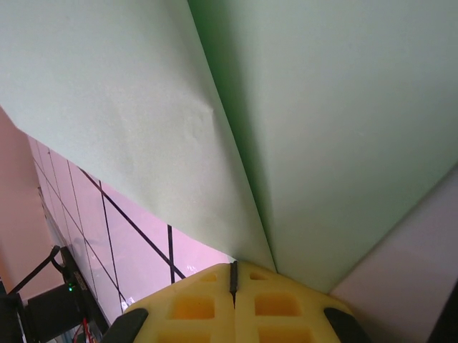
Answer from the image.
### How far is the creased sheet located at (322, 128) displaced sideways from the gripper fingers?
1.8 cm to the right

